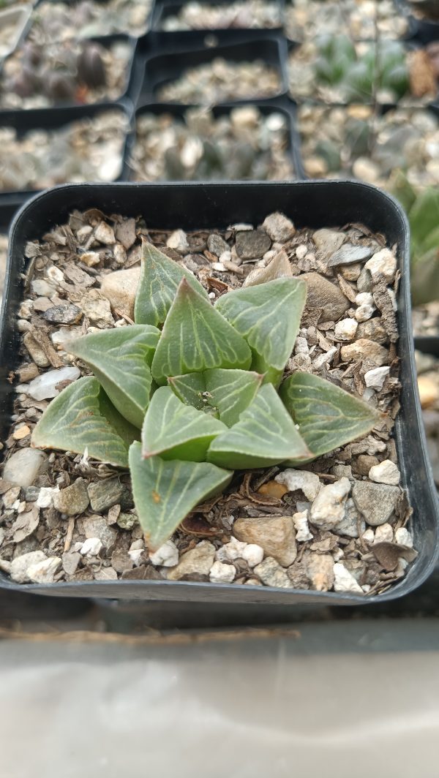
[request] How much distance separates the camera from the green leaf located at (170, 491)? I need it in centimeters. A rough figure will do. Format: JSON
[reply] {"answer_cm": 14}
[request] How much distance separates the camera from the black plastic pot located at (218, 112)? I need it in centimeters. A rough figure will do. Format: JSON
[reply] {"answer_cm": 31}
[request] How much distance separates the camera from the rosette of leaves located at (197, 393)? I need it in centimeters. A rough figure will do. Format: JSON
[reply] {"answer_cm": 16}
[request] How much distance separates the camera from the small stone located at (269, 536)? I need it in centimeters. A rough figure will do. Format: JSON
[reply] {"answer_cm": 15}
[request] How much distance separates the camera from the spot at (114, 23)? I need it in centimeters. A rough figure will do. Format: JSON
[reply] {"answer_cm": 35}
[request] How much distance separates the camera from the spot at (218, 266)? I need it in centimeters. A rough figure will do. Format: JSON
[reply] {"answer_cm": 18}
